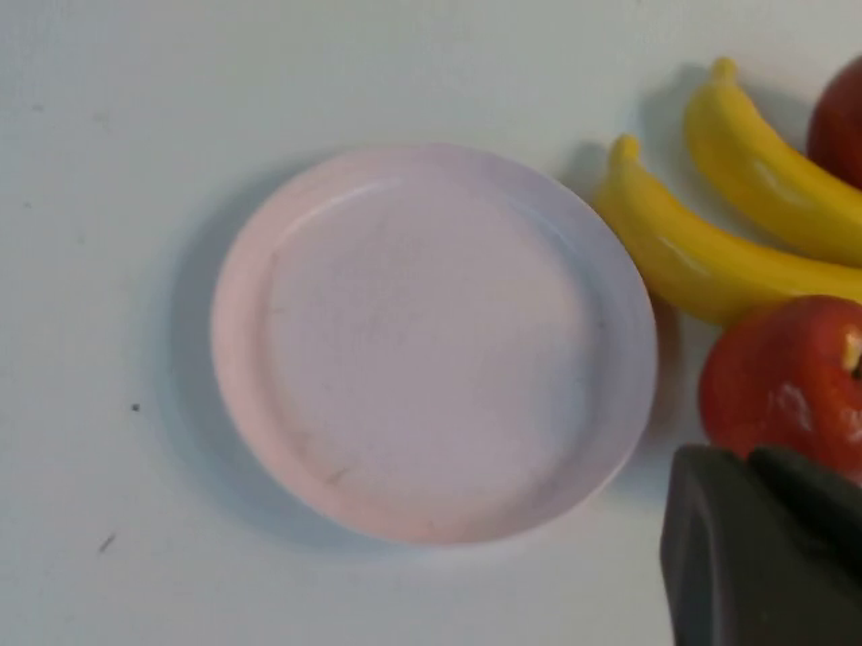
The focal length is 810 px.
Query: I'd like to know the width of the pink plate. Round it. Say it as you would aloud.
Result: nineteen centimetres
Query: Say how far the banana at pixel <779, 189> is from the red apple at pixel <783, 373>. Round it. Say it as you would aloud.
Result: twelve centimetres
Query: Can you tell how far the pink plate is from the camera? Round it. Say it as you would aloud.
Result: thirty-five centimetres
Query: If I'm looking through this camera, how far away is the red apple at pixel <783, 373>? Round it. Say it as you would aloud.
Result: thirty centimetres
